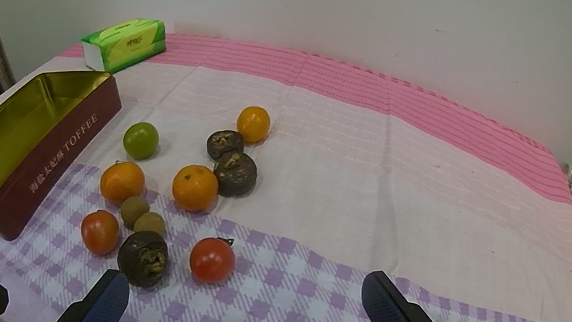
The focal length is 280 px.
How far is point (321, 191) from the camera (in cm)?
25.7
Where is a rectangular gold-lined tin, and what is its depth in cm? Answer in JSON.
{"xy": [14, 156], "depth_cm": 27.7}
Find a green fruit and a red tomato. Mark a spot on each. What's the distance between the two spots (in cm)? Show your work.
Green fruit: at (141, 140), depth ≈ 25.9 cm
Red tomato: at (211, 257), depth ≈ 18.3 cm
Offset in the image plane ≈ 12.2 cm
Depth offset = 25.9 − 18.3 = 7.6 cm
Straight-line distance = √(offset in the image plane² + depth offset²) = √(12.2² + 7.6²) = 14.4 cm
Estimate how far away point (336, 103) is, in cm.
36.2
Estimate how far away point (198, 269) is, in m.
0.183
